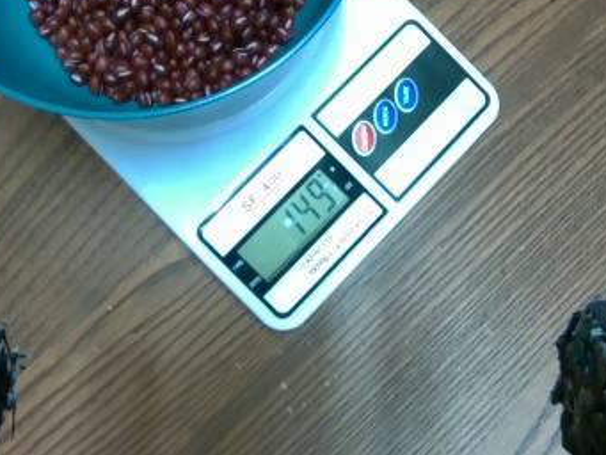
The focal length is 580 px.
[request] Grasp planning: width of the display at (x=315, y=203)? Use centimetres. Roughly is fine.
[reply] Somewhere near 2 cm.
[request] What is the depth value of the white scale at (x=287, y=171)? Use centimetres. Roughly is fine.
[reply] It's 26 cm away.
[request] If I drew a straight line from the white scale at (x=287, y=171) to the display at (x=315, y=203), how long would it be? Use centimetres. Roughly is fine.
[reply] 2 cm
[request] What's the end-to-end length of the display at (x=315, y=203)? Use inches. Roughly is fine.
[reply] Maybe 2 in.
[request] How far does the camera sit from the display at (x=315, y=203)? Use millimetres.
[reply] 260 mm, roughly.
